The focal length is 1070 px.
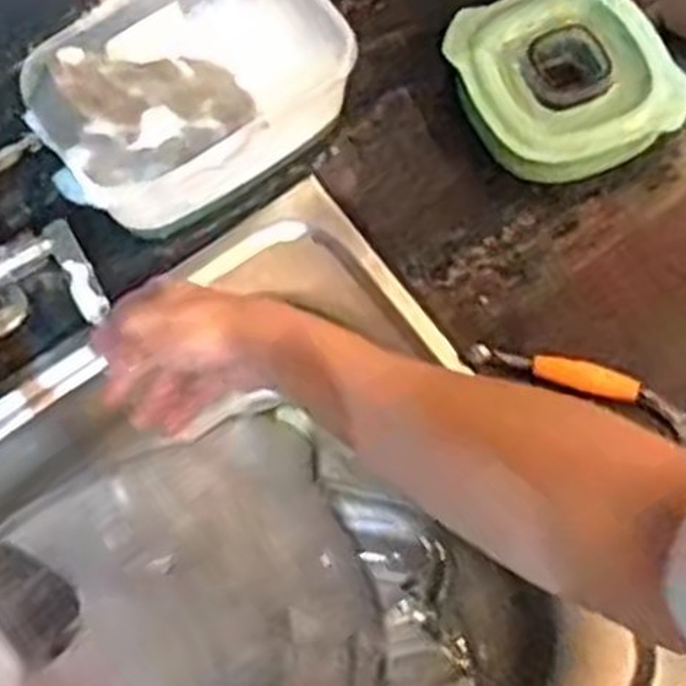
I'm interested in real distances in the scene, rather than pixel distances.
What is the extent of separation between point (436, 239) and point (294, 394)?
0.215 metres

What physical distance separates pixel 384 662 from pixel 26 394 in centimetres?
28.7

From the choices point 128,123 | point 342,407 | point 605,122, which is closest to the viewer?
point 342,407

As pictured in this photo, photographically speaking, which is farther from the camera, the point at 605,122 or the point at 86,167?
the point at 605,122

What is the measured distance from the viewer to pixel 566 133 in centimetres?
71.6

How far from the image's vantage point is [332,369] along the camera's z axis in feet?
1.720

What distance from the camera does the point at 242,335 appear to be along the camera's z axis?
55.4 centimetres

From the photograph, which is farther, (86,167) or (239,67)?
(239,67)

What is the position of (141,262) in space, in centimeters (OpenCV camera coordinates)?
(-14.1, -5.6, 74.2)

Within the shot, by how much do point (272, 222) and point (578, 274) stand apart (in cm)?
20.7

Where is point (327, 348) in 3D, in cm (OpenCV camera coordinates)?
(-0.8, 0.2, 52.4)

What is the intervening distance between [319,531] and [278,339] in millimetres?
207

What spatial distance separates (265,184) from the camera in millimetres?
738

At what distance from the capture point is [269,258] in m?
0.711

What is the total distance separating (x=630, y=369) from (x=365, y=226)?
199 millimetres

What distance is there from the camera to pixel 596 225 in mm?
719

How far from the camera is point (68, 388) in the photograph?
0.689 metres

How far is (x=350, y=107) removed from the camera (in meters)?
0.766

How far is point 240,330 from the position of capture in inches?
21.76

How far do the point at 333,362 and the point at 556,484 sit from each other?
12.8 centimetres

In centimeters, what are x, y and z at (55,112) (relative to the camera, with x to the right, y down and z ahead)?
(-17.6, -14.1, 64.7)

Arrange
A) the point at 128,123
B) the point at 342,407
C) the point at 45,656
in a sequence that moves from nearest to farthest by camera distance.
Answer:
the point at 45,656
the point at 342,407
the point at 128,123

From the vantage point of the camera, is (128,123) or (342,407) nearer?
(342,407)
